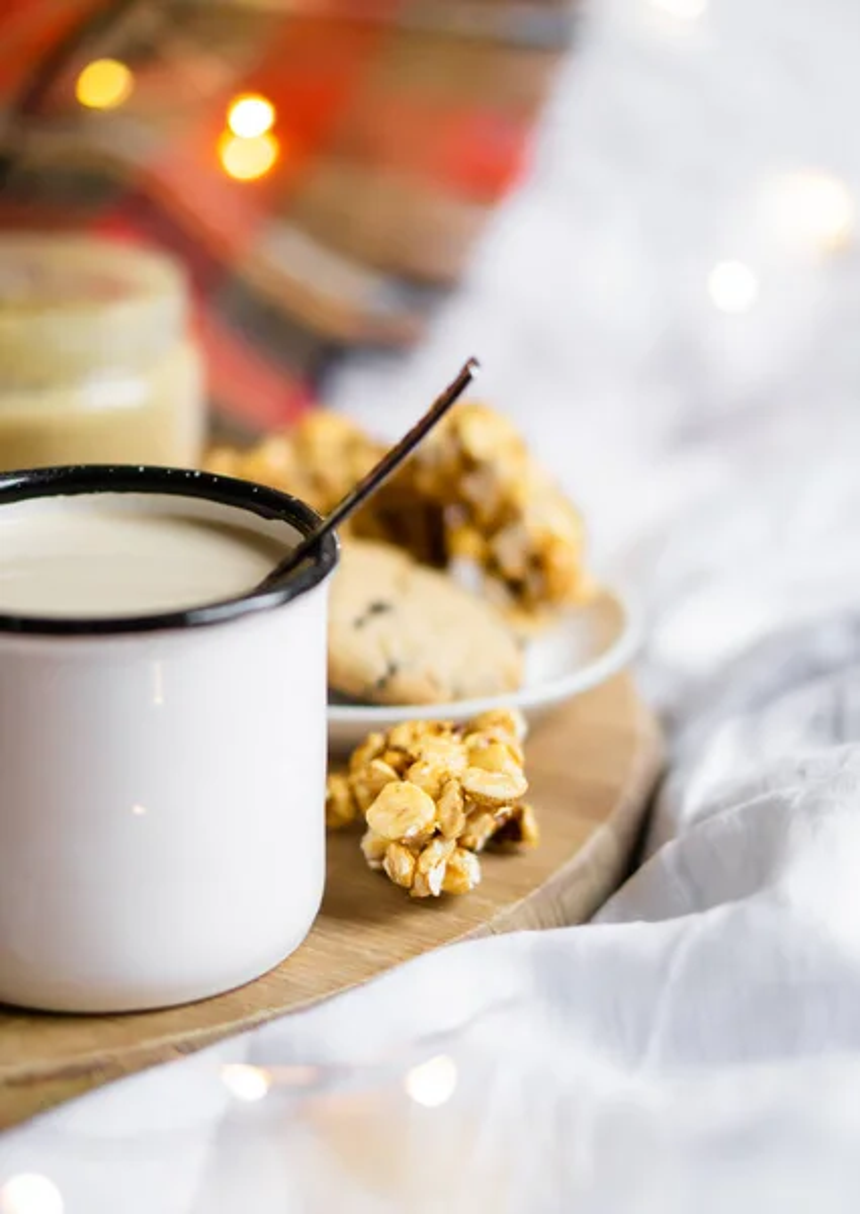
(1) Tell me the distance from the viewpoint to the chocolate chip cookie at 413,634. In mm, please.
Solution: The chocolate chip cookie at 413,634 sits about 549mm away.
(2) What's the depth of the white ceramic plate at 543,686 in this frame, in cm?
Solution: The white ceramic plate at 543,686 sits about 55.1cm away.
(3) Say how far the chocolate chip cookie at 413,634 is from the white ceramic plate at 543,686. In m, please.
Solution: That's roughly 0.028m.
